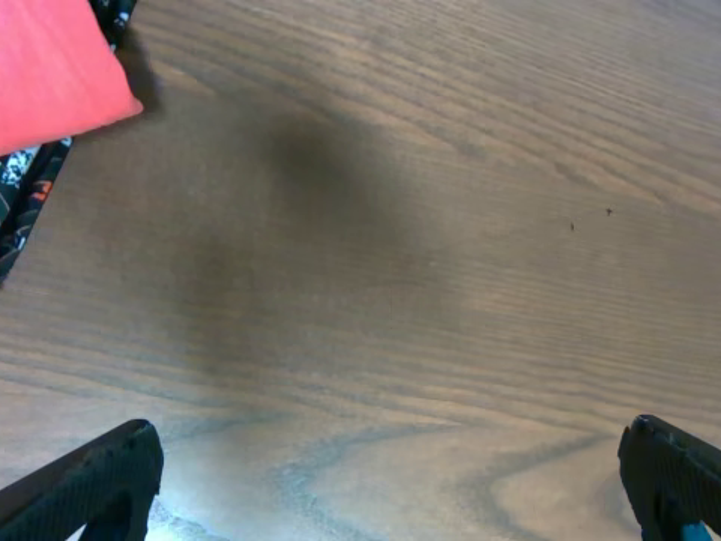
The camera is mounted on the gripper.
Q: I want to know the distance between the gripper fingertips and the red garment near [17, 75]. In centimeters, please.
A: Approximately 22.6 centimeters
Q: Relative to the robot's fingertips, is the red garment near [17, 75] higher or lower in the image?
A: Higher
